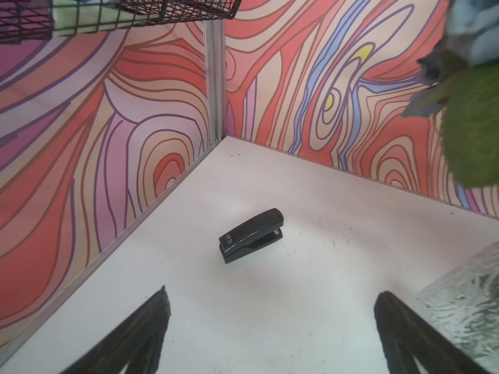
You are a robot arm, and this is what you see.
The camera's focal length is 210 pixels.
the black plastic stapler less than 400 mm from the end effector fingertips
Yes.

